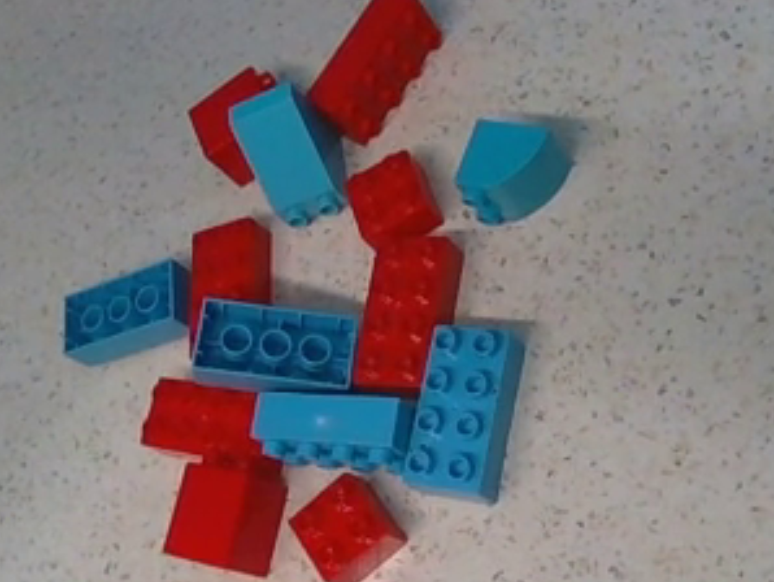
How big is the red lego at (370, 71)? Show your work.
True size ≈ 6.5 cm
Endpoints: (336, 122), (420, 0)
Apparent size = √((420 - 336)² + (122 - 0)²) = 148 px
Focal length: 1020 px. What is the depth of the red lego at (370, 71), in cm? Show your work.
Depth = focal length × true size / apparent size = 1020 × 6.5 / 148 = 44.8 cm
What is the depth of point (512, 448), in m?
0.387
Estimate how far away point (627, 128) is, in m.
0.408
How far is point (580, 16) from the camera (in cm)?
43.6
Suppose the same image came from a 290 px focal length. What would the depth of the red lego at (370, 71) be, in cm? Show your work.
Depth = focal length × true size / apparent size = 290 × 6.5 / 148 = 12.7 cm
